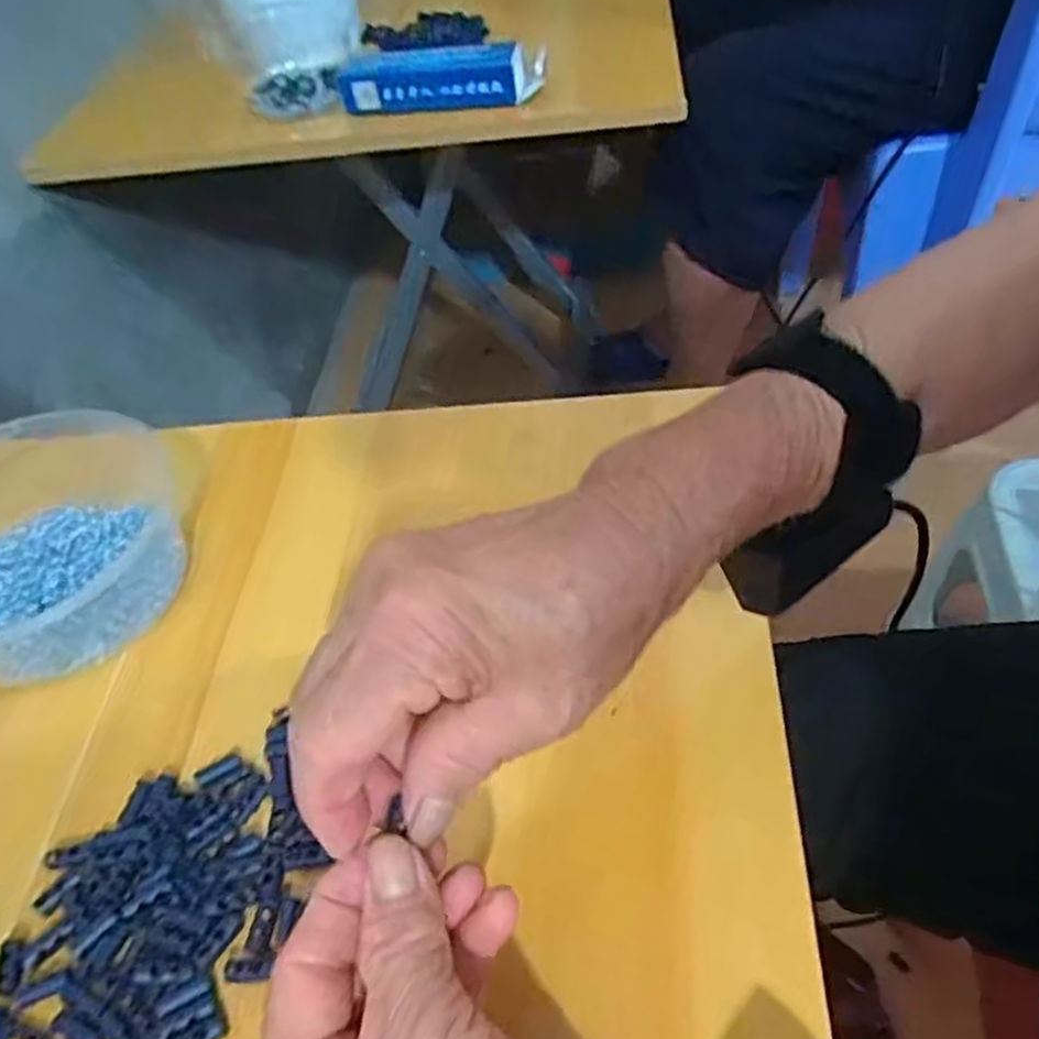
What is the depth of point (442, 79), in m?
0.66
